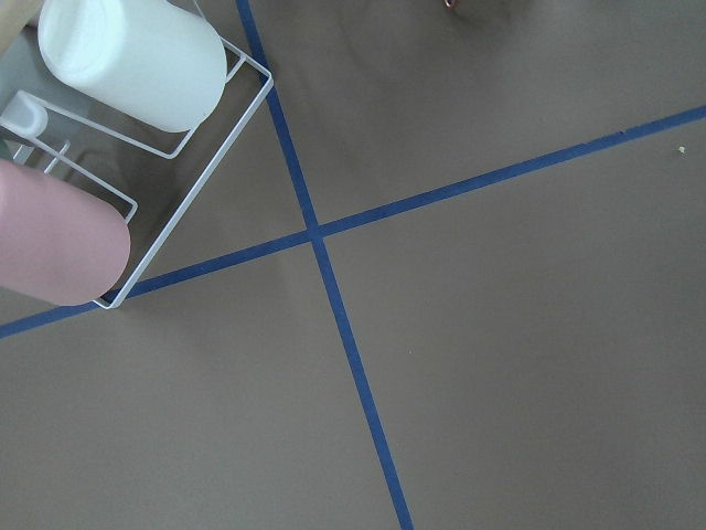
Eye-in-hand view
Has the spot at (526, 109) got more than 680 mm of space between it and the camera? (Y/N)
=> N.
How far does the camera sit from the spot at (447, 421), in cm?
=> Roughly 41.9 cm.
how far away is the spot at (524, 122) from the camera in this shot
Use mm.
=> Roughly 422 mm.
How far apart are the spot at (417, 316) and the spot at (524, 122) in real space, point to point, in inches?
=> Roughly 7.2 in.
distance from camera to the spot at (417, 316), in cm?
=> Roughly 41.9 cm.
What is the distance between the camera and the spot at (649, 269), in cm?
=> Roughly 42.2 cm.
